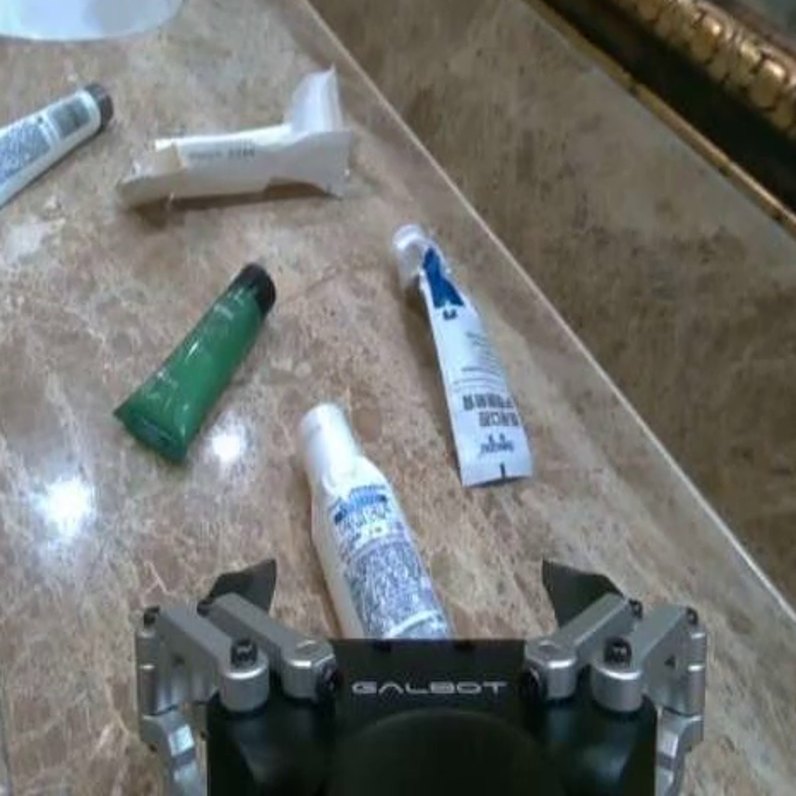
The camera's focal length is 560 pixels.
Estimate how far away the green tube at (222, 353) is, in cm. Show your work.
Physical size ≈ 9.7 cm
Edge pixels: (143, 443), (274, 296)
Size in the image = √((274 - 143)² + (443 - 296)²) = 197 px
Distance from the camera = focal length · physical size / size in the image = 560 · 9.7 / 197 = 27.6 cm
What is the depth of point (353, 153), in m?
0.48
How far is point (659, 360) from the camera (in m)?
0.36
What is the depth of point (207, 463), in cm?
27.1
